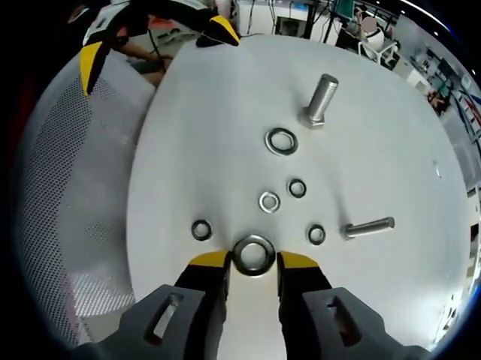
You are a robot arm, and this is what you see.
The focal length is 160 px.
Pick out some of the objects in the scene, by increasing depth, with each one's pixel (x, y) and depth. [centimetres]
1. silver metal bolt: [351, 231]; 11.7 cm
2. silver metal bolt: [313, 116]; 15.2 cm

